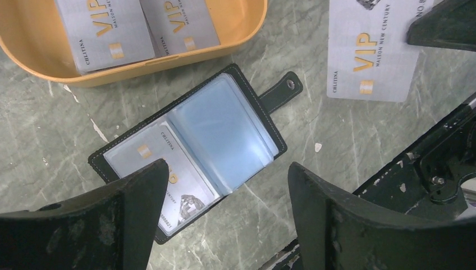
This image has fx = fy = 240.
Query: For the silvery VIP credit card @ (104, 23), what's the left/right correction for the gripper, in cm?
Result: 9.3 centimeters left
Query: Does the printed silvery card @ (372, 57) lie on the left-hand or right-hand side of the gripper?
Result: right
Query: how far till the fingertips are even with the silvery VIP credit card @ (104, 23)
(Unit: cm)
Result: approximately 9.5 centimeters
Query: How far left/right must the TCP travel to sit in line with the black card holder @ (265, 103), in cm?
Result: 3.3 centimeters right
